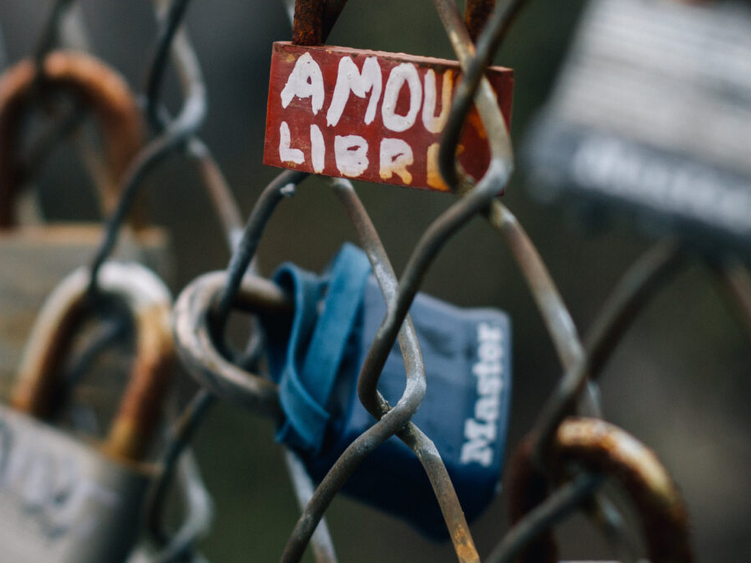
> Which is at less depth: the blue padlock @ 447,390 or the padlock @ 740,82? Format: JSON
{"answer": "padlock"}
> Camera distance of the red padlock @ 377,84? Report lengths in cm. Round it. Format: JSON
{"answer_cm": 31}
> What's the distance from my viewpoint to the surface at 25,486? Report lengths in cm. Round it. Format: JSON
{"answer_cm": 38}
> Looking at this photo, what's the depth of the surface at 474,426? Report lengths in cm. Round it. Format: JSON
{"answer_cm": 33}
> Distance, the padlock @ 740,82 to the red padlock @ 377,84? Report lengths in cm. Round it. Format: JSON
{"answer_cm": 6}
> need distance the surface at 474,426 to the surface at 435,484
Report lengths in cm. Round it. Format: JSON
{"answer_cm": 1}
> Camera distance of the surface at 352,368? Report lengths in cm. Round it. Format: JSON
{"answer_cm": 33}
